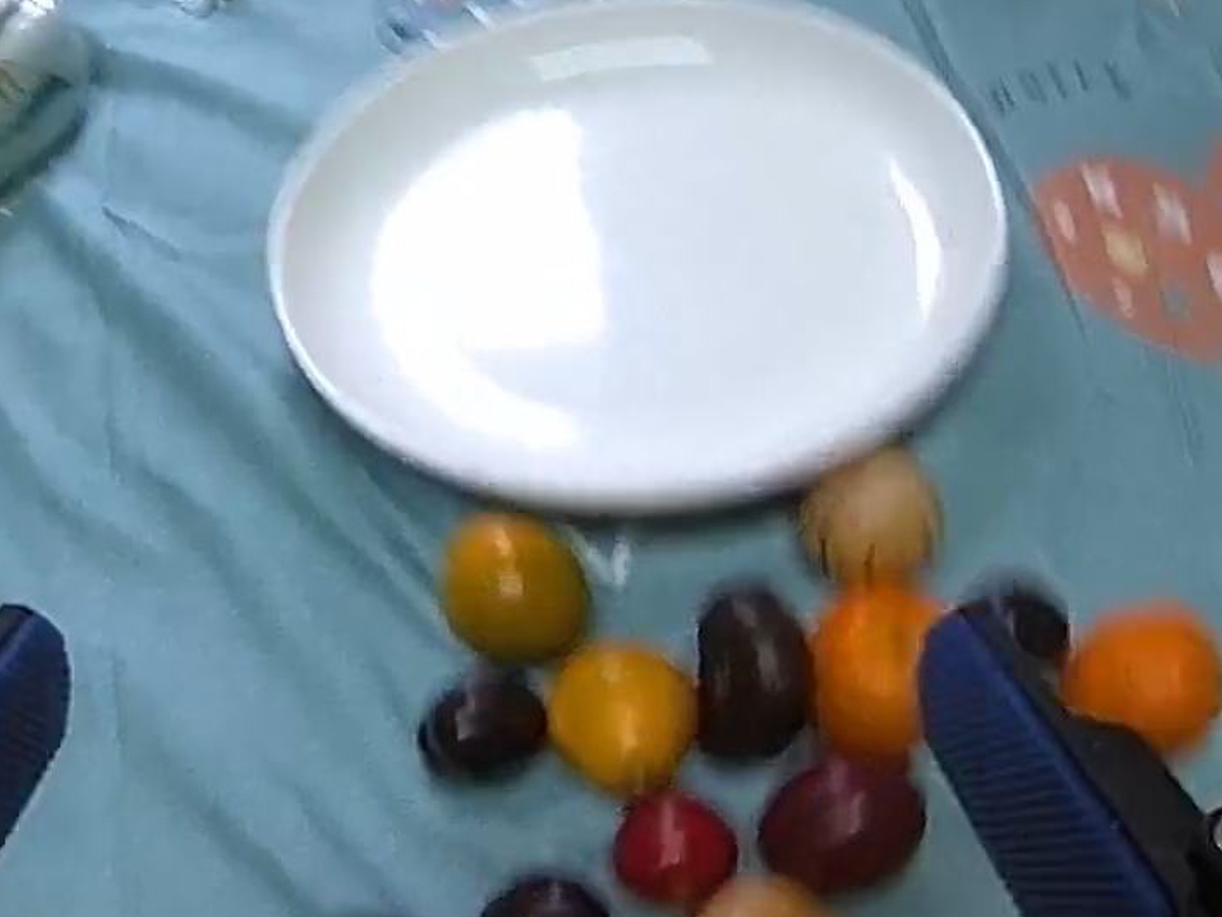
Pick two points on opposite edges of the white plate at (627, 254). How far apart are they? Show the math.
Actual size: about 25.2 cm
Edge pixels: (270, 253), (1005, 253)
Apparent size = 1005 - 270 = 735 px
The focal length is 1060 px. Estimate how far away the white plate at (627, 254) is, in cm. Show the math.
Distance from the camera = focal length * actual size / apparent size = 1060 * 25.2 / 735 = 36.3 cm
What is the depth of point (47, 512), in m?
0.34
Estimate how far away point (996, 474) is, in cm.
29.8
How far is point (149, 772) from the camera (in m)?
0.27
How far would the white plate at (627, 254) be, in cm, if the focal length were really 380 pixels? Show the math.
Distance from the camera = focal length * actual size / apparent size = 380 * 25.2 / 735 = 13.0 cm
